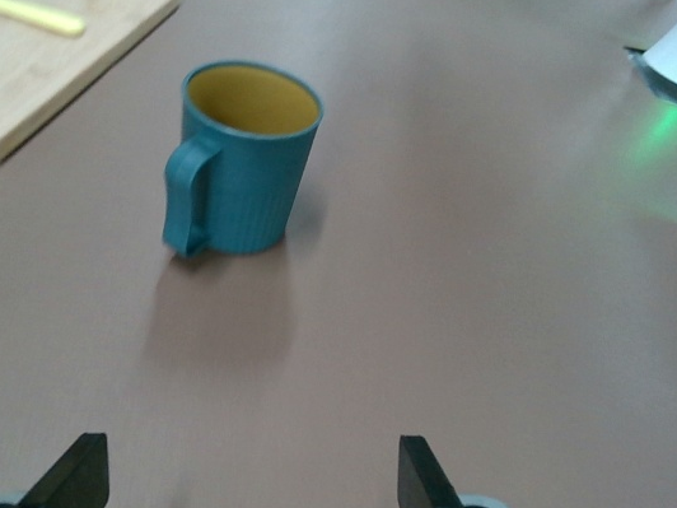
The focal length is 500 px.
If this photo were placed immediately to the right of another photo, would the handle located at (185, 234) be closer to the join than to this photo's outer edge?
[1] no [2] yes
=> 2
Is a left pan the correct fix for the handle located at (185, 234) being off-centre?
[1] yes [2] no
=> 1
